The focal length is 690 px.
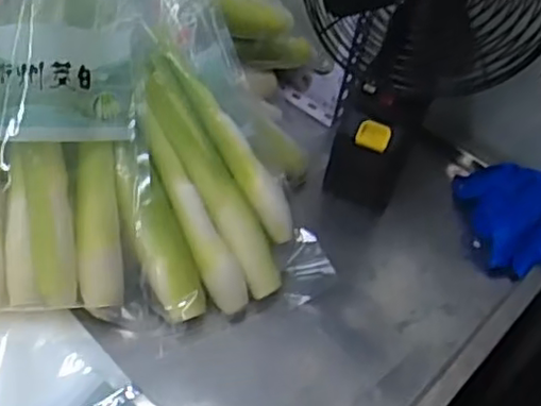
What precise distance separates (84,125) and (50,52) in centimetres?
6.7

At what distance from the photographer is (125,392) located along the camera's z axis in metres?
0.57

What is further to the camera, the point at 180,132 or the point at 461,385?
the point at 180,132

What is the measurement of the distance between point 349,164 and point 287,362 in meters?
0.22

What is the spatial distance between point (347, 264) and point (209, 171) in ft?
0.59

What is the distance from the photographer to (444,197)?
31.85 inches

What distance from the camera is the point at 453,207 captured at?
31.30 inches

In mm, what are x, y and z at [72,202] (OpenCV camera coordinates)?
(-176, -1, 602)

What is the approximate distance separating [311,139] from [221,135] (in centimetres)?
19.2

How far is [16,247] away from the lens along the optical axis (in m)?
0.60

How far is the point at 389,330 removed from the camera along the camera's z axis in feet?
2.22

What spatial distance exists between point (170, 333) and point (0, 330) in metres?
0.15

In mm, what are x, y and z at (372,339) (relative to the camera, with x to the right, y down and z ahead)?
(96, 129, 666)

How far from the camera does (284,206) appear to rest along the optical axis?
0.67m

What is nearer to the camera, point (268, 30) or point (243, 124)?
point (243, 124)

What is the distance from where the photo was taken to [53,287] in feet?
1.92

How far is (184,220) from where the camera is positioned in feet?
2.06

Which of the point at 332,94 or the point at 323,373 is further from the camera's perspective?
the point at 332,94

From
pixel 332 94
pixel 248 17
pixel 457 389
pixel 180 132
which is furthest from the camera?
pixel 332 94

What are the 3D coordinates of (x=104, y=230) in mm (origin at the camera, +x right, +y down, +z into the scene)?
(-148, 24, 609)

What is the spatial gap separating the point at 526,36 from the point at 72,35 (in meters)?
0.38

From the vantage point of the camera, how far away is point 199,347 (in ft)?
2.04

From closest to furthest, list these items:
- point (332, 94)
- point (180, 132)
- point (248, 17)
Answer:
point (180, 132), point (248, 17), point (332, 94)
